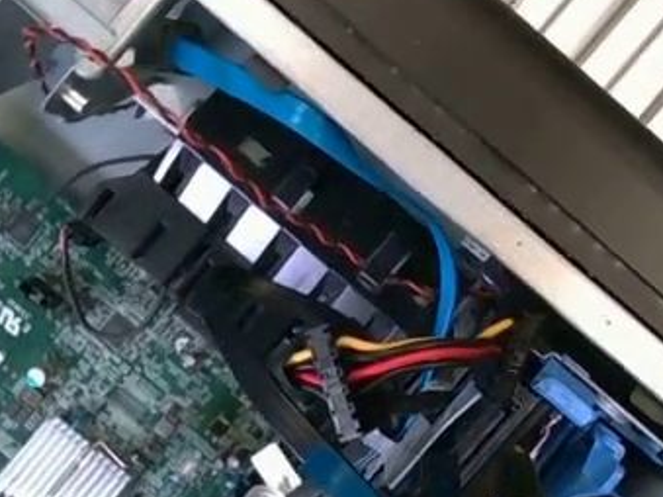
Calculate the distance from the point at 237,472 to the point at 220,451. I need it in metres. 0.012m
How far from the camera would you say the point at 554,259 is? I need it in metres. 0.177m
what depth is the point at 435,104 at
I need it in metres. 0.178m
